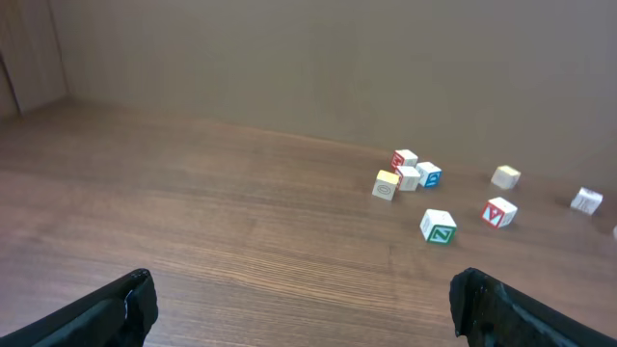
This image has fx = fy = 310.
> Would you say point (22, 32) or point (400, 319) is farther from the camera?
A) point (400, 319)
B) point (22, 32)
B) point (22, 32)
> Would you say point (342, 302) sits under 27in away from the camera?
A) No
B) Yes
B) Yes
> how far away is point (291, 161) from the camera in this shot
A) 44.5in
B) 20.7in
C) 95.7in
B) 20.7in
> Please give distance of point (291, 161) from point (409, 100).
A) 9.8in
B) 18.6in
A) 9.8in
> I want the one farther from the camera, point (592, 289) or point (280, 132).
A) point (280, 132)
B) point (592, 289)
A) point (280, 132)
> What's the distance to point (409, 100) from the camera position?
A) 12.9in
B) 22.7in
B) 22.7in
